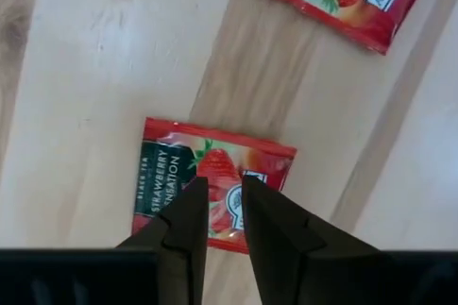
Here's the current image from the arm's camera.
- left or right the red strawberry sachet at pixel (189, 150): left
